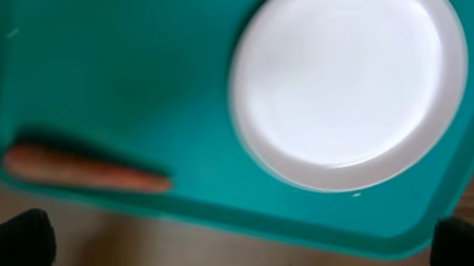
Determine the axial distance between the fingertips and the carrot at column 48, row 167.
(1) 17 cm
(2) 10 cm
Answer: 1
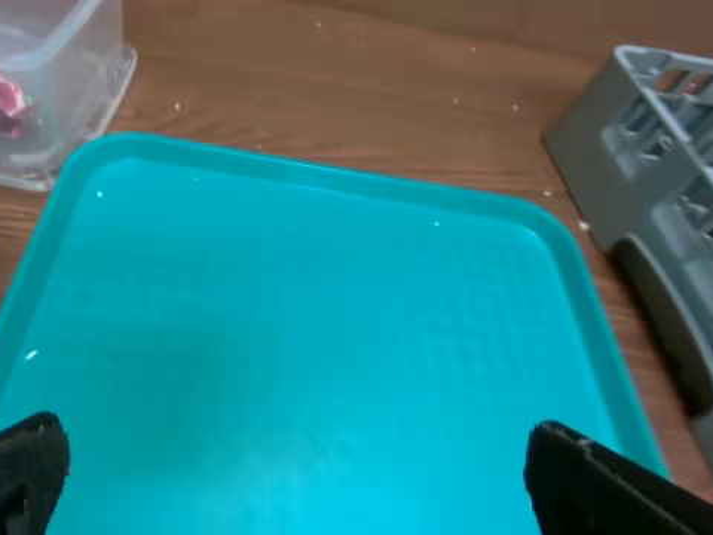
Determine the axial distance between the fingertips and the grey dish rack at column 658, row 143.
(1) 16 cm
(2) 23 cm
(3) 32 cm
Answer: 3
